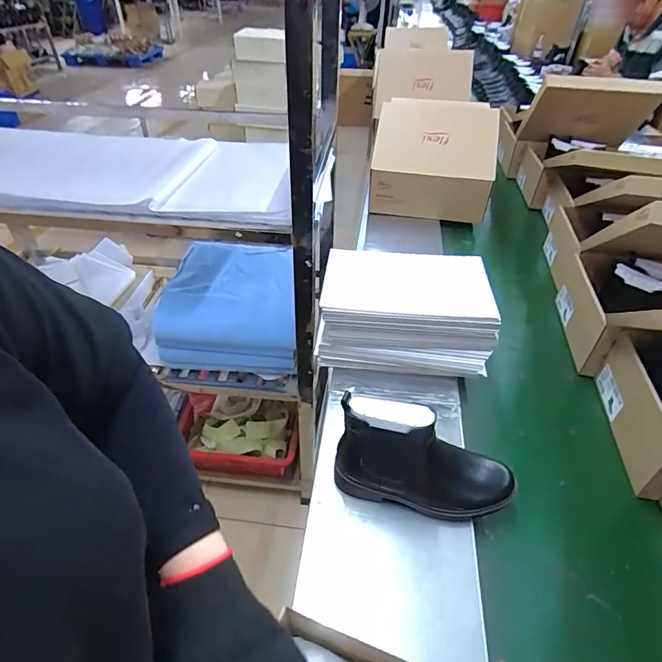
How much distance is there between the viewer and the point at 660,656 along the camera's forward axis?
1.706 ft

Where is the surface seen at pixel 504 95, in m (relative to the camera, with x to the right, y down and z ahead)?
(0.971, -1.318, 2.400)

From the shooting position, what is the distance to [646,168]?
41.85 inches

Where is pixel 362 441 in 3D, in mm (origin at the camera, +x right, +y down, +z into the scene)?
(41, 145, 563)

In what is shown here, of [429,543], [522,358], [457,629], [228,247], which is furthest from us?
[228,247]

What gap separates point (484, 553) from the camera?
609 mm

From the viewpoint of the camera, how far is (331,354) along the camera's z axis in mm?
804

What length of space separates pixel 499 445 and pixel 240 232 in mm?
591

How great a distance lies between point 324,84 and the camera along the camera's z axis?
993 mm

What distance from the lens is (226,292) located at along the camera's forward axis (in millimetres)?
1027

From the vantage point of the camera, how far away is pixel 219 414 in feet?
4.295

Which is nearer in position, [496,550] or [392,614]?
[392,614]

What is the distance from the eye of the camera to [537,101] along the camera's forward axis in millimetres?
1428

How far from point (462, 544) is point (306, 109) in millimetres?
649

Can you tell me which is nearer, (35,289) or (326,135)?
(35,289)

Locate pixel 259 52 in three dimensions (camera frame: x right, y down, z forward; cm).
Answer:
(-33.4, -130.4, 201.1)

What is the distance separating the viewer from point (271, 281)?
107.9cm

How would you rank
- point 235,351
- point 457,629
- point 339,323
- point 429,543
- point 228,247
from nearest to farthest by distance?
point 457,629 → point 429,543 → point 339,323 → point 235,351 → point 228,247

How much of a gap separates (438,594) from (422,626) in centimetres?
4.1

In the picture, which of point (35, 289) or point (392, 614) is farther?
point (392, 614)

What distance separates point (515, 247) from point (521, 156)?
0.594m

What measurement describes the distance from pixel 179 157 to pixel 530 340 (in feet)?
3.120

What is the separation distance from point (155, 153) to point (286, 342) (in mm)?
608
